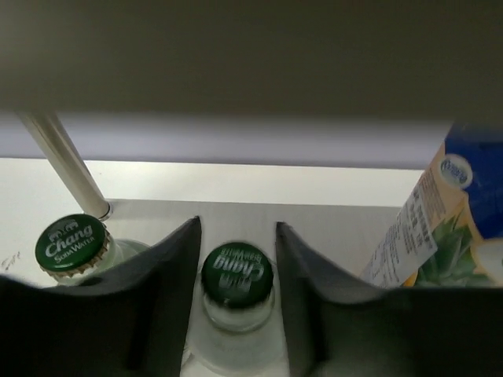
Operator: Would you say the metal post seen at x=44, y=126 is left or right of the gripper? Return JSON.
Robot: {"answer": "left"}
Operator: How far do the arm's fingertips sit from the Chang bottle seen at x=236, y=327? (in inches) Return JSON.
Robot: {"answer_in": 2.0}
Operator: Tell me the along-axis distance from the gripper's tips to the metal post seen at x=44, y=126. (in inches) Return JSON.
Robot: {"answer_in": 4.2}
